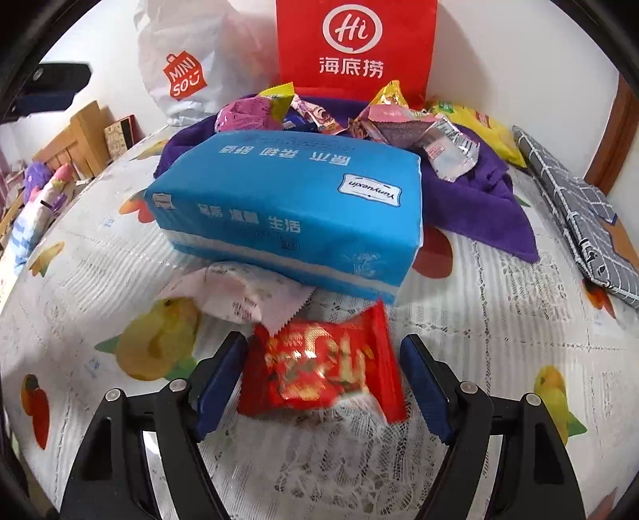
Work out which of pixel (378,234) and pixel (441,321) is closer to the camera. -> Between pixel (378,234) and pixel (441,321), the one that comes first in depth is pixel (378,234).
Could you work out the distance between pixel (194,339) and pixel (378,234) in centimeters? -> The straight-line distance between pixel (194,339) and pixel (378,234) is 10.9 cm.
camera to pixel (194,339) distance pls
Measure in centimeters. -> The range from the camera to pixel (194,339) is 11.8 cm.
How much further away from here is pixel (327,278) than pixel (337,439) in centimeters? -> Behind pixel (337,439), at a greater camera distance, sits pixel (327,278), by 3.6 cm.
Checking: how far is pixel (424,289) from my camera right now in centimeters? -> From the lens, pixel (424,289) is about 14.1 cm away.
